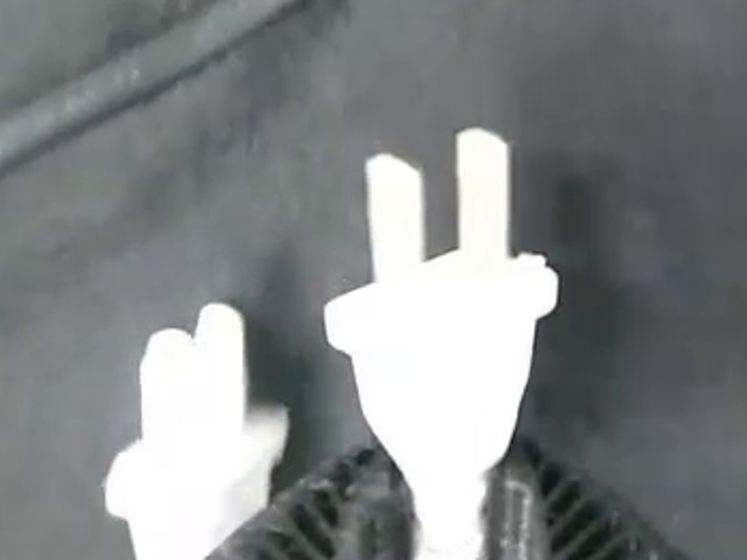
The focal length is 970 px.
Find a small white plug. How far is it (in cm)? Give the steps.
Location: (189, 479)
Edge pixels: (142, 435), (269, 472)
Apparent size = sqrt((269 - 142)^2 + (472 - 435)^2) = 132 px
Real size: about 1.7 cm
Depth = focal length * real size / apparent size = 970 * 1.7 / 132 = 12.5 cm
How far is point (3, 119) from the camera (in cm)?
12.1
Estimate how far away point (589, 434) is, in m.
0.135
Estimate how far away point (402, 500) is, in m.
0.120
